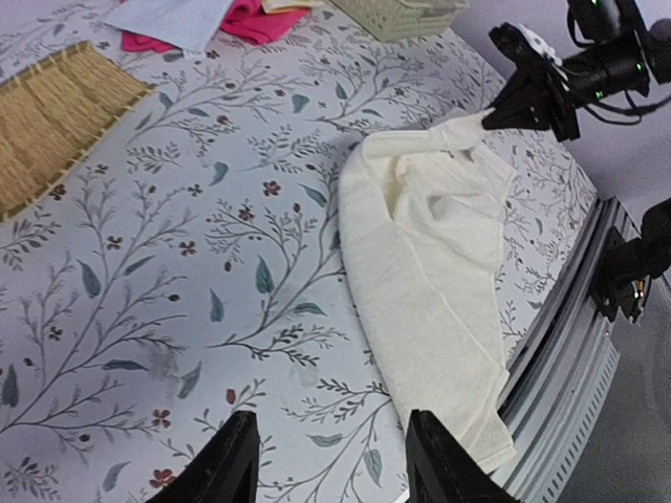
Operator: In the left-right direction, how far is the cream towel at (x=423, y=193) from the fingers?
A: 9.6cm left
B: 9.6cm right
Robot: B
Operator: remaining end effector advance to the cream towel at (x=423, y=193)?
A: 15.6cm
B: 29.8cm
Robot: B
